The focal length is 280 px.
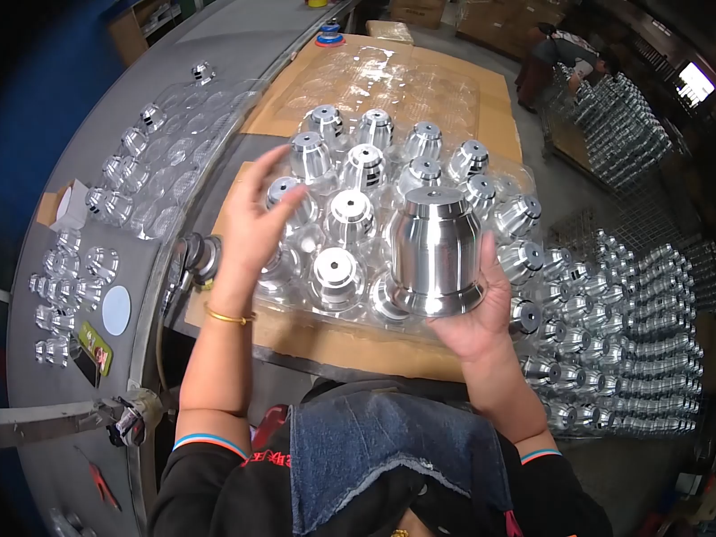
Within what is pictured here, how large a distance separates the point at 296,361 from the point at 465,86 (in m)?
1.022

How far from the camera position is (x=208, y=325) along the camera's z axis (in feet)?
0.833

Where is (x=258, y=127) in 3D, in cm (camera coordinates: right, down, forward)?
(-27.2, -37.9, 64.1)

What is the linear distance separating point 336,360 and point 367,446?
31.8 centimetres

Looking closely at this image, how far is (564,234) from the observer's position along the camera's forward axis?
138.6 centimetres

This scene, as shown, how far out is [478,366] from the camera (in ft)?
0.743

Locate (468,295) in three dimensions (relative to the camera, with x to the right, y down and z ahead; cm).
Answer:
(9.3, 2.2, 22.2)

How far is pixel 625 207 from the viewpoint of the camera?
103.6cm

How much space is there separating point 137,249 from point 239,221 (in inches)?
21.57

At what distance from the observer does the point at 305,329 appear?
514mm

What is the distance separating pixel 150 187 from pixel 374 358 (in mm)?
716

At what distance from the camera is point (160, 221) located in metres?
0.544

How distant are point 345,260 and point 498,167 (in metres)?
0.517

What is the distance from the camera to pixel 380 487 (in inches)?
5.91

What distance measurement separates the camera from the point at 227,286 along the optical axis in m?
0.242

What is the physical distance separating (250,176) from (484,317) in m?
0.246

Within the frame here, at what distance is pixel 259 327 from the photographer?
0.506 metres

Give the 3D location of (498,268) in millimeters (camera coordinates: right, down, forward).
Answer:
(117, -2, 211)
